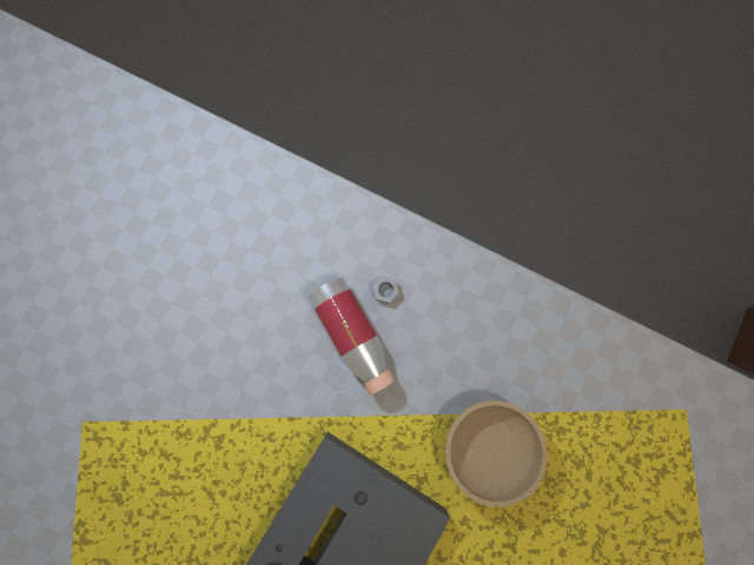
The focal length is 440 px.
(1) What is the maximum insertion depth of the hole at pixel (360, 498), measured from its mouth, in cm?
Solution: 0.6 centimetres
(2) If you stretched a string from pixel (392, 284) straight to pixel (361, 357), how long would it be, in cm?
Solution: 8.9 centimetres
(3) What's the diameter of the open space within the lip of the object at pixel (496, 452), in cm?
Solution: 9.0 centimetres
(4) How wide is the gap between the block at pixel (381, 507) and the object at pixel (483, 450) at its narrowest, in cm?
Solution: 2.8 centimetres
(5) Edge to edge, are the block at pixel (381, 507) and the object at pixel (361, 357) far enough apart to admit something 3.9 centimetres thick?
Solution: yes
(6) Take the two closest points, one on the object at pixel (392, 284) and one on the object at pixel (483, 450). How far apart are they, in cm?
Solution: 13.3 centimetres
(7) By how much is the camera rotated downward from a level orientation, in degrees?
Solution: 81°
